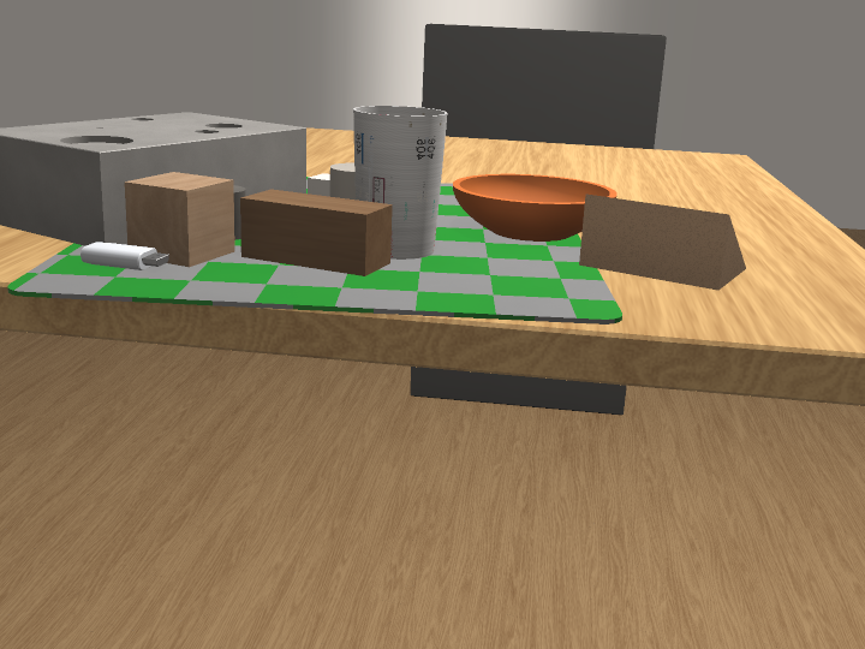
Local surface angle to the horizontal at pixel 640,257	90 degrees
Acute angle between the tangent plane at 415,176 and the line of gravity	3 degrees
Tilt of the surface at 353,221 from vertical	0 degrees
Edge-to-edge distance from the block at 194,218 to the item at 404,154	7 centimeters
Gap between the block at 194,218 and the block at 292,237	1 centimeter
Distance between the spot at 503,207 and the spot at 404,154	9 centimeters
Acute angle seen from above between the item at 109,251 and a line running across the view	15 degrees
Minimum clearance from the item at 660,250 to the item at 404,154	9 centimeters
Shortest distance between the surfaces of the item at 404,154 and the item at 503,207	3 centimeters
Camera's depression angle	18 degrees
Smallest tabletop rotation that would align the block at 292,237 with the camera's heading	68 degrees
